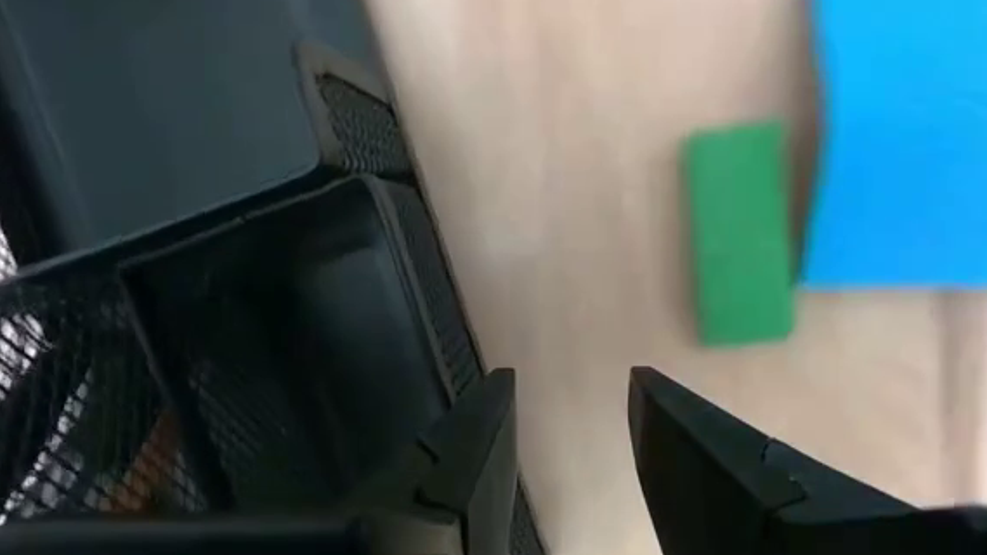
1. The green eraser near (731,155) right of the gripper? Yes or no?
yes
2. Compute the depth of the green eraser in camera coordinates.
approx. 11.8cm
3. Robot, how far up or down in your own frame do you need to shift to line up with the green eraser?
up by 4.1cm
